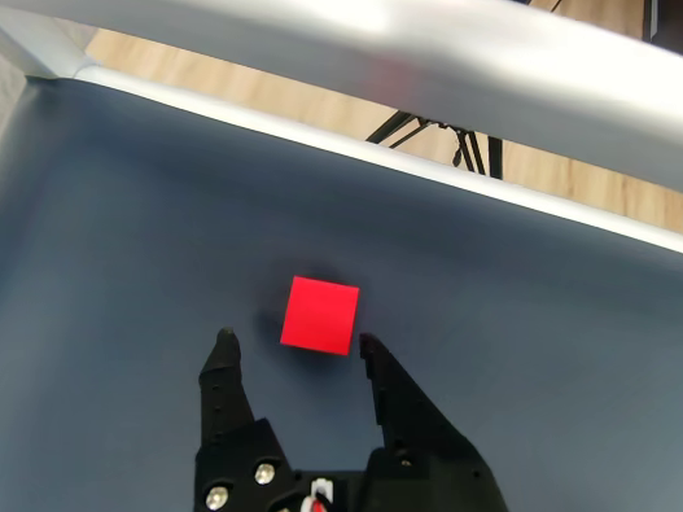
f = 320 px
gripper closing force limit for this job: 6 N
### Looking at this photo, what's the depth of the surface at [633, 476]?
16.0 cm

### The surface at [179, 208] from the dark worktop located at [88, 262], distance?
5.3 cm

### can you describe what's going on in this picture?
a black two-fingered gripper is reaching over a dark blue-grey surface, with a bright red cube near its fingertips. a pale rim runs along the edge of the surface, and a silvery bar crosses the top of the view. beyond that there's a light wood-look floor with some thin black legs standing on it.

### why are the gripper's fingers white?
they're not white, the gripper's fingers are black.

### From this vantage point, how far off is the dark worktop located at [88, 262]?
16.2 cm

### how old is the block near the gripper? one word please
unknown

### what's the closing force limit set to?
the closing force limit is 6 N.

